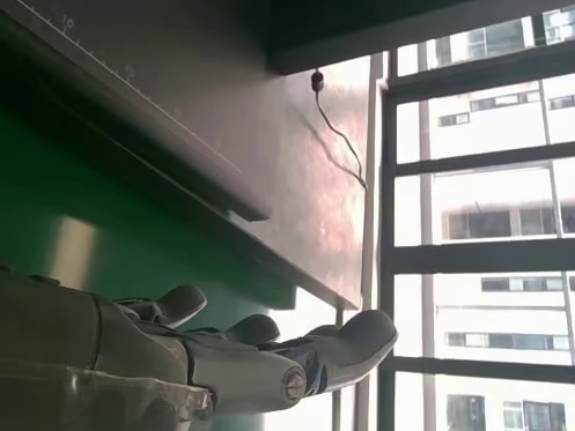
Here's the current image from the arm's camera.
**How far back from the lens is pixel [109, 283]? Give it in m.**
0.397 m

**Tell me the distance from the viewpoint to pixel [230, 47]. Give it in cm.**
41.5 cm

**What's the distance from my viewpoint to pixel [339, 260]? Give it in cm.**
68.9 cm

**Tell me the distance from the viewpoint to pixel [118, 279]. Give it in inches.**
15.9 in

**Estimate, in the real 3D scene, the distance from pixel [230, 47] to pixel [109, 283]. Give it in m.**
0.220 m

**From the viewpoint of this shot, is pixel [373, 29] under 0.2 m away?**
No

